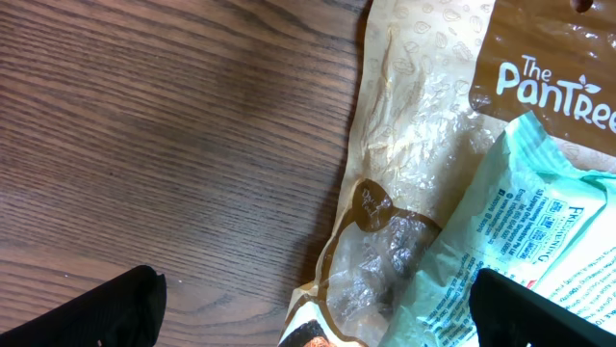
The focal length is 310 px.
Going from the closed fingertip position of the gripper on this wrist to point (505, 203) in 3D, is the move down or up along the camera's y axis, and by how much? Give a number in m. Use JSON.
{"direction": "up", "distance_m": 0.024}

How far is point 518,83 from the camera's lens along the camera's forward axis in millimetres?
115

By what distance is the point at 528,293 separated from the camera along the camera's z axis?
0.249 feet

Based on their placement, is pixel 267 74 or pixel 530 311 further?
pixel 267 74

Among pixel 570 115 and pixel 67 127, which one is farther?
pixel 67 127

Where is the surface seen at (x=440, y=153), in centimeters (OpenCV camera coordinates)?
(5.1, -0.8, 12.0)

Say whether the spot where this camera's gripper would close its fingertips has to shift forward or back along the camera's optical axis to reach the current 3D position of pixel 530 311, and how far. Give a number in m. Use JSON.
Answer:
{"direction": "back", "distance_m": 0.025}

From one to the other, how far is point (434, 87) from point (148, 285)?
116mm

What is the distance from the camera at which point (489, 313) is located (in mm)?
85

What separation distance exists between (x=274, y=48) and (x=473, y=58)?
80mm

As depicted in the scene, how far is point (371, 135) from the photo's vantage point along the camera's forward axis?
5.12 inches

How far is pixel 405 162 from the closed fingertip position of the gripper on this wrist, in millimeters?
62

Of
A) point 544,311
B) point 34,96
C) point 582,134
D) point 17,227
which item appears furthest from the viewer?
point 17,227

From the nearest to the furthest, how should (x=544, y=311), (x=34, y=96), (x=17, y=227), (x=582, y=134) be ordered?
(x=544, y=311) → (x=582, y=134) → (x=34, y=96) → (x=17, y=227)

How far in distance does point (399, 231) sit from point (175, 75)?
122 mm

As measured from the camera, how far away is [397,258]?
0.14 meters

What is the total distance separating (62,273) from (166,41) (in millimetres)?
151

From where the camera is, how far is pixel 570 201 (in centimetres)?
8.8

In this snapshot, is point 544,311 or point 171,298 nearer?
point 544,311

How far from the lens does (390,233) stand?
13.3cm

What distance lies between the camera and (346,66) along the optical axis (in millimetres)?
138

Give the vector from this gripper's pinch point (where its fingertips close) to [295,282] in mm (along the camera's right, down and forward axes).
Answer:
(-7, 28, 84)

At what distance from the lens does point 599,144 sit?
11.4cm

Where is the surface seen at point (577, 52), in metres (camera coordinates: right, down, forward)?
(0.103, -0.047, 0.119)

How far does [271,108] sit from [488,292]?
0.11 m

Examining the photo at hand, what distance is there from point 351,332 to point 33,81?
0.20 metres

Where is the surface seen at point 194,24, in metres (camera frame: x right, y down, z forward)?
(-0.050, -0.065, 0.135)
